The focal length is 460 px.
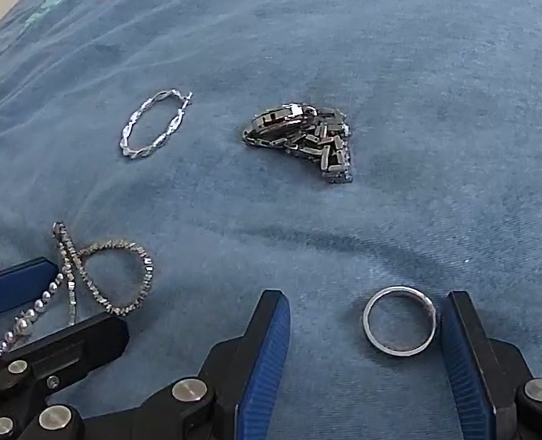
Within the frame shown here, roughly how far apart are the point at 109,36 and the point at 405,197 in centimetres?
24.5

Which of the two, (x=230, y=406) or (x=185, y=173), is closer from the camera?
(x=230, y=406)

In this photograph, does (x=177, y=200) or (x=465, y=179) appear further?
(x=177, y=200)

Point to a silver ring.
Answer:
[398, 331]

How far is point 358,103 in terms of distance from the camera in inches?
6.40

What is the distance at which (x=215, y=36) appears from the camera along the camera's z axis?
229 mm

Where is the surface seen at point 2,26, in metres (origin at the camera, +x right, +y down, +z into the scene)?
(-0.427, -0.275, 0.570)

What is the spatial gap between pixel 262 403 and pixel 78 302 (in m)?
0.11

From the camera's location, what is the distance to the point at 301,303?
0.423 ft

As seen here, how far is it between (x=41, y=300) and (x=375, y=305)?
0.473 ft

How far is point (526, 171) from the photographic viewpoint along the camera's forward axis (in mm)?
120

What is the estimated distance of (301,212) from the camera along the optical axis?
14.7 cm

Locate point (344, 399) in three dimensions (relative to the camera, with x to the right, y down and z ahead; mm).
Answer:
(17, 46, 109)

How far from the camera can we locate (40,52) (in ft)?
1.09

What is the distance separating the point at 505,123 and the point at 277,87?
0.09 m

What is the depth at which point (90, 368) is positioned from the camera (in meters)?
0.14

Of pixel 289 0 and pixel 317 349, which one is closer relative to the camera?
pixel 317 349

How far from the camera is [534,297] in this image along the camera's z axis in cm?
10.1
